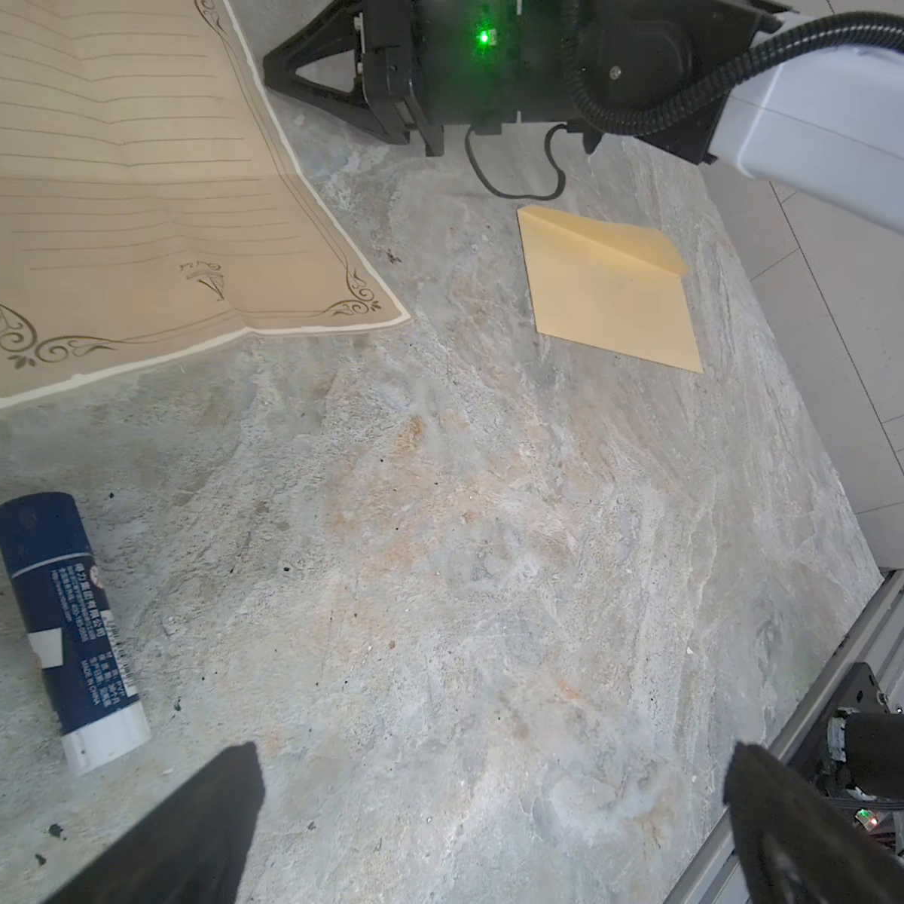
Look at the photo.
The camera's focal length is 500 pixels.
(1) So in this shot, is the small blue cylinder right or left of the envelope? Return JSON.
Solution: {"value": "left"}
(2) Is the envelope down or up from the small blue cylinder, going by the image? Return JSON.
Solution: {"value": "up"}
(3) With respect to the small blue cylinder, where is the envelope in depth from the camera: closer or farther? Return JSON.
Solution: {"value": "farther"}
